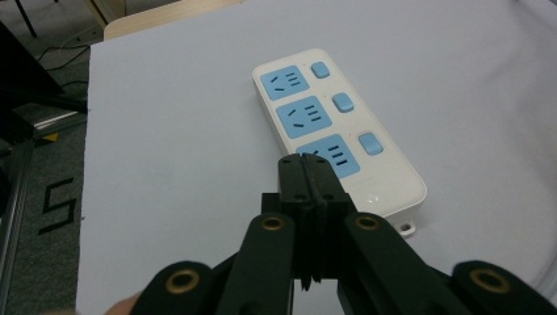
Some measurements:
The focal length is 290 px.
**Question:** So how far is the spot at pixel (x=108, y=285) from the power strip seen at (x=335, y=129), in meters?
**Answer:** Roughly 0.189 m.

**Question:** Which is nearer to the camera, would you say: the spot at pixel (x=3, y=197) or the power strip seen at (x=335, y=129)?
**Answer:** The power strip seen at (x=335, y=129) is nearer.

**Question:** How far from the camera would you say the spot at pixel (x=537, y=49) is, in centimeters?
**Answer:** Looks like 27.5 cm.

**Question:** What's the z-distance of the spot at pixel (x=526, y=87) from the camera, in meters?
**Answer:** Looks like 0.249 m.

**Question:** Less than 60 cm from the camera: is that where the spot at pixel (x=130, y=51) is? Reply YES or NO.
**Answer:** YES.

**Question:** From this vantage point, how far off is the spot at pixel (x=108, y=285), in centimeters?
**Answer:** 19.0 cm, roughly.

